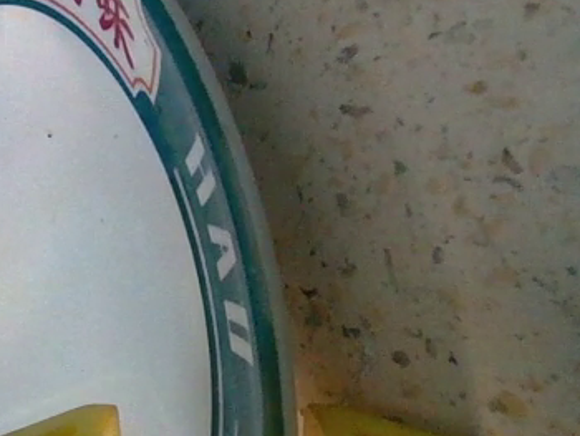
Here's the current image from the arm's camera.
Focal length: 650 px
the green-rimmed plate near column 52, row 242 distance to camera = 13 cm
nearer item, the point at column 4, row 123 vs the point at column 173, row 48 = The point at column 173, row 48
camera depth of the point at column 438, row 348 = 9 cm
